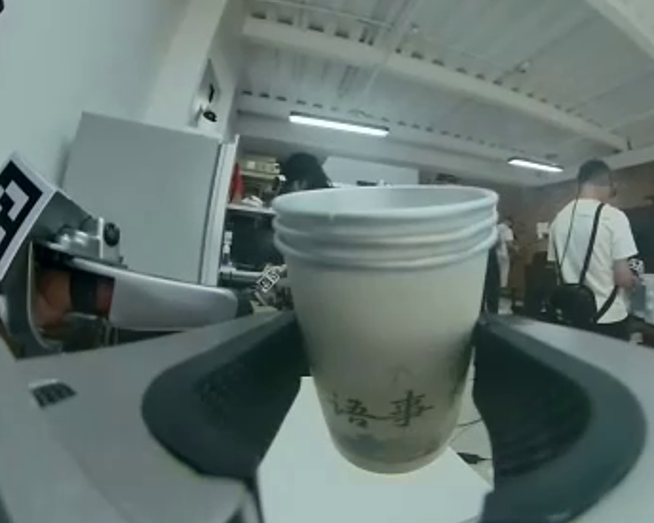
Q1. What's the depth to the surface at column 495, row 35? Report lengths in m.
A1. 1.532 m

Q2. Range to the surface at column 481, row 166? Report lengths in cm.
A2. 424.5 cm

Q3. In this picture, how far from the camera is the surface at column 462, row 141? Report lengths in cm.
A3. 383.9 cm

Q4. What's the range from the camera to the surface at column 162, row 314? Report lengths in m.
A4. 0.164 m

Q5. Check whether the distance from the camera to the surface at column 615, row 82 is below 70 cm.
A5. nope

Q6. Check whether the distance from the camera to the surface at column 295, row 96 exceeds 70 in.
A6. yep

